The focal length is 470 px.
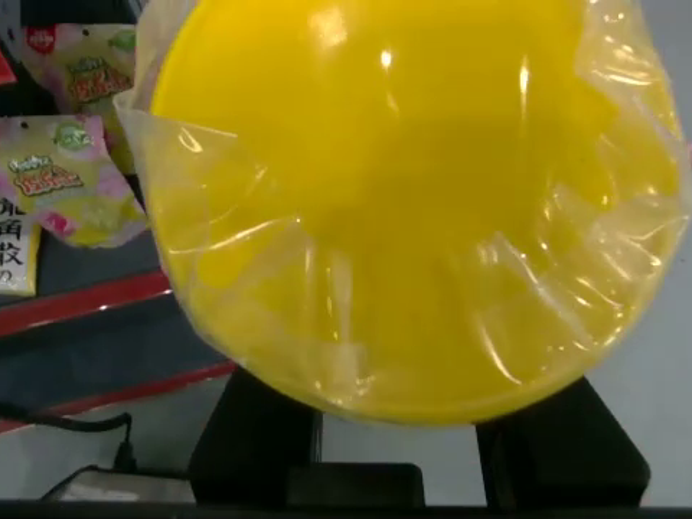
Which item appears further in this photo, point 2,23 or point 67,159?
point 67,159

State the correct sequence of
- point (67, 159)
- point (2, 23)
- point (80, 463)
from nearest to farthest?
point (2, 23), point (67, 159), point (80, 463)

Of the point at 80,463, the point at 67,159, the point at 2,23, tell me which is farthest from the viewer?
the point at 80,463

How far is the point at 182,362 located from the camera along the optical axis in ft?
3.333

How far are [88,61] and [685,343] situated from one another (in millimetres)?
1388

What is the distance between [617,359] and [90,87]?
1.226m

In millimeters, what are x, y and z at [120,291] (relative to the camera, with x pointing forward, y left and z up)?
(684, 323, -47)

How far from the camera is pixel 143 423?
3.492 feet

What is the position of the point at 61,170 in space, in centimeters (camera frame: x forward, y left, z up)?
(56.2, 33.4, 10.4)

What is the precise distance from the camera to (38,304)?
66.2 cm

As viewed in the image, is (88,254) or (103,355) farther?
(103,355)

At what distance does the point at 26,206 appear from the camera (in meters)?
0.602

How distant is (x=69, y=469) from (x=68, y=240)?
0.603m

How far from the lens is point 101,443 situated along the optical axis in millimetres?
1018

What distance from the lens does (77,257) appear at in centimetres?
67.8

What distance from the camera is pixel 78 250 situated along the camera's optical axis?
2.236ft

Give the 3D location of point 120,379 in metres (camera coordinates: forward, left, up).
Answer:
(1.002, 0.473, -0.253)

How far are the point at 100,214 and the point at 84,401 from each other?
567 mm

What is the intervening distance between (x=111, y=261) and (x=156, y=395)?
20.27 inches

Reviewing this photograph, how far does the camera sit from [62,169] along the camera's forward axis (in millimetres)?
560

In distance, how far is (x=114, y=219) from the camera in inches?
25.38

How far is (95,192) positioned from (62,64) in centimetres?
17.5
